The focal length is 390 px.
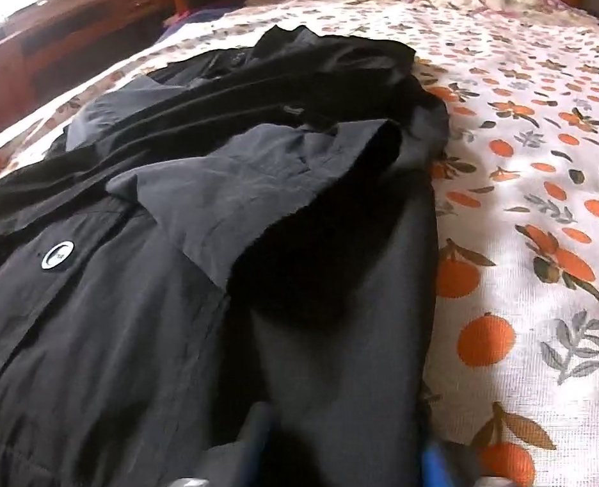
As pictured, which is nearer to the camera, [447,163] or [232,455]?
[232,455]

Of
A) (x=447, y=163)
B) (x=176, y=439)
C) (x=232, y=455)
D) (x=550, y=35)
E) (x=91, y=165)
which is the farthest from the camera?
(x=550, y=35)

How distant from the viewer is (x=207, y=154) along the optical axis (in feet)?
0.919

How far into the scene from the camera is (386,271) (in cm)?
14.2

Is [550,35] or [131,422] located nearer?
[131,422]

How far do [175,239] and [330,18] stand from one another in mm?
875

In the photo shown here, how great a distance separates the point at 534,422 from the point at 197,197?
17.0 cm

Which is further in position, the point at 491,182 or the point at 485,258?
the point at 491,182

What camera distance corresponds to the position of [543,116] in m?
0.324

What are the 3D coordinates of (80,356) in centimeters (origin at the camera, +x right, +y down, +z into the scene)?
(-10.0, 4.6, 15.3)

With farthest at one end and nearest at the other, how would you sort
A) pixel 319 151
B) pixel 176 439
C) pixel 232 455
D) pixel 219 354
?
pixel 319 151, pixel 219 354, pixel 176 439, pixel 232 455

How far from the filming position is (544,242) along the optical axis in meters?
0.163

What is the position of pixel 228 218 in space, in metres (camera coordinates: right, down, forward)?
(-0.030, -0.011, 0.165)

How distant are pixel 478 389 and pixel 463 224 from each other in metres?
0.090

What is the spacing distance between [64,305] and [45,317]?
0.56 inches

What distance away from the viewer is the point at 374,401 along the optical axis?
0.346 feet

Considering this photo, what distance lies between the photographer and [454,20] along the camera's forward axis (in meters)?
0.754

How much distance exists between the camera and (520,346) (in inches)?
4.57

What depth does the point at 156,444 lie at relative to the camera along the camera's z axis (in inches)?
4.58

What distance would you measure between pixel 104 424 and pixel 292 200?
4.56 inches

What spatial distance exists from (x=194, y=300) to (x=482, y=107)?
323 mm

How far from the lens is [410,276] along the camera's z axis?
13.5 centimetres

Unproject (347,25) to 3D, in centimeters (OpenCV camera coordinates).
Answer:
(8.8, -47.3, 75.2)
